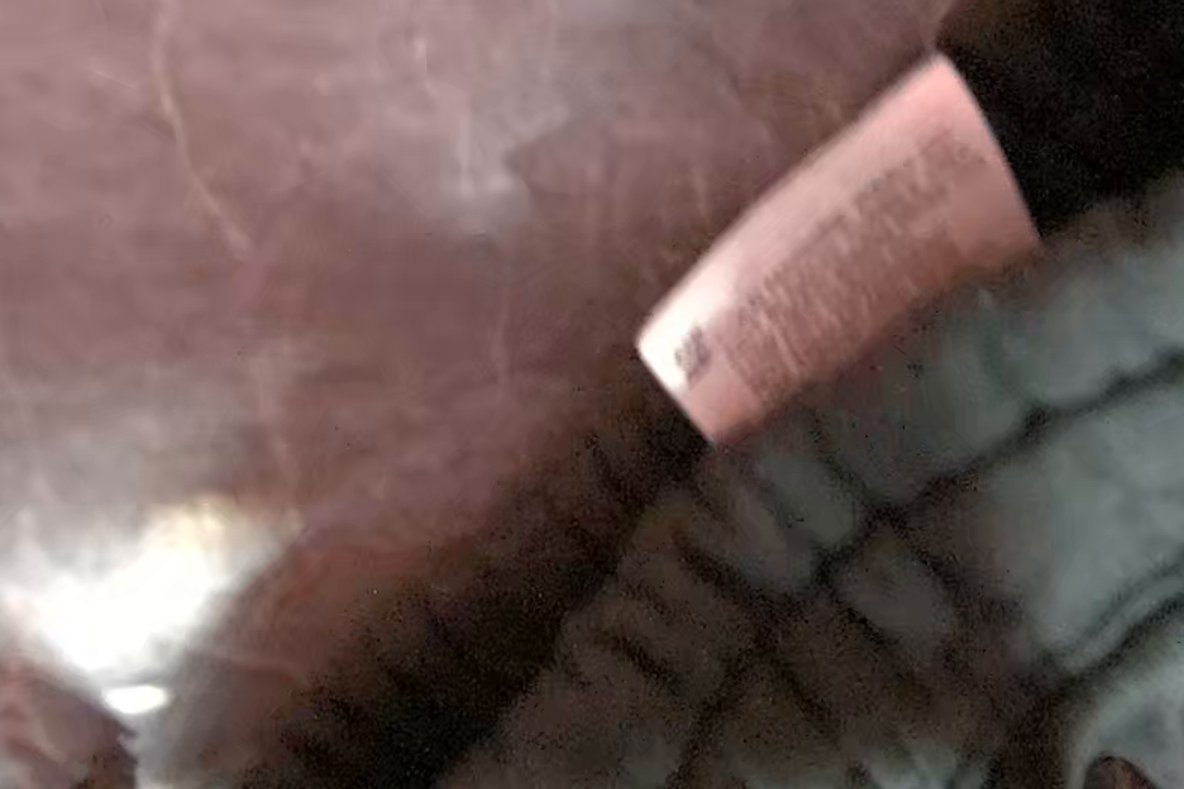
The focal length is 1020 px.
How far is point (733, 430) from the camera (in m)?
0.092
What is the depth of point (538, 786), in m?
0.086
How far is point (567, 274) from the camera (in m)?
0.096
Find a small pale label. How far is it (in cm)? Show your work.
Pixel: (837, 245)
Edge pixels: (667, 393), (997, 141)
Size in the image = √((997 − 667)² + (393 − 141)²) = 415 px
Real size ≈ 3.7 cm
Distance from the camera = focal length × real size / size in the image = 1020 × 3.7 / 415 = 9.1 cm
